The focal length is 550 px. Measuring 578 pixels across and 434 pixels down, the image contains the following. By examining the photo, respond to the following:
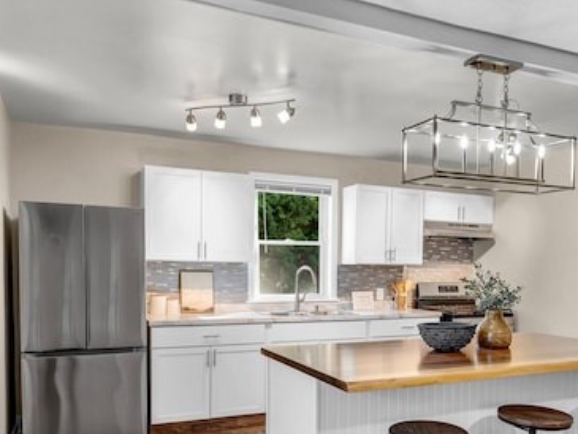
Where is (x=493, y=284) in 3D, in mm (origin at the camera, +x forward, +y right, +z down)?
(2947, 1113, 367)

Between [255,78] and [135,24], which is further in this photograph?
[255,78]

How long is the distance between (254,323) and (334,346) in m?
1.84

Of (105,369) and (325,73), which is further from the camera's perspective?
(105,369)

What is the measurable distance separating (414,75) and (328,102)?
2.41 ft

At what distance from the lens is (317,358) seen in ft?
8.32

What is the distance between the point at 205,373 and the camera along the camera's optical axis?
4.45m

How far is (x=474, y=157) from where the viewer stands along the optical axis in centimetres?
556

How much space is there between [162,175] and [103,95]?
1.06 m

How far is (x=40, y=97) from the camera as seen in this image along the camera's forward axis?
155 inches

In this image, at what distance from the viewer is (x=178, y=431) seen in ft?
14.3

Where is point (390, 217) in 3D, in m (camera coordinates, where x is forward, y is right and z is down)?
(5.67, 1.05, 0.01)

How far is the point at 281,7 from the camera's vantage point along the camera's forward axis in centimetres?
231

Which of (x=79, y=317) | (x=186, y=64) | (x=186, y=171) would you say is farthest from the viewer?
(x=186, y=171)

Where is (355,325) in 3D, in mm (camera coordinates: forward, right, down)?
(5093, 623, 1015)

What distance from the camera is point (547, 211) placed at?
545 cm

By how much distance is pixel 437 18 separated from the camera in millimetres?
2556

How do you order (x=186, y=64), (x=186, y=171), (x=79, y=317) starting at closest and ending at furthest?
(x=186, y=64) < (x=79, y=317) < (x=186, y=171)

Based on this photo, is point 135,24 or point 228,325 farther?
point 228,325

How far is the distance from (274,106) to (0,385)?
2.59m

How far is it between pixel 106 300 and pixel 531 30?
127 inches

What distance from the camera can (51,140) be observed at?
4.75 meters

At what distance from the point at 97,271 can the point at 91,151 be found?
1.27m
